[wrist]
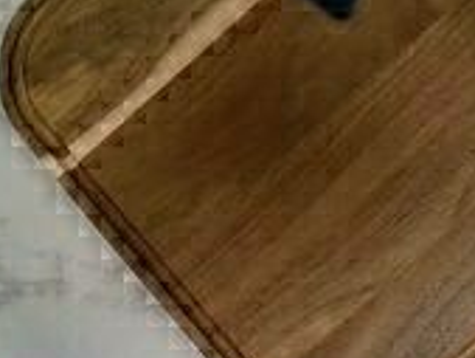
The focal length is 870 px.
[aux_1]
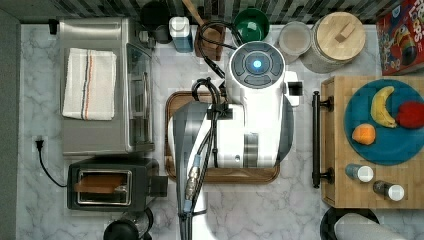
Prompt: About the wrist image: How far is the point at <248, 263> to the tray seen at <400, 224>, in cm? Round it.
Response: 8 centimeters

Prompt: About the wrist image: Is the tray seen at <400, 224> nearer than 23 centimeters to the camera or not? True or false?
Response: false

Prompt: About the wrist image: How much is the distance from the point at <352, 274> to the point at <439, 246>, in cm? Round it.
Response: 5 centimeters

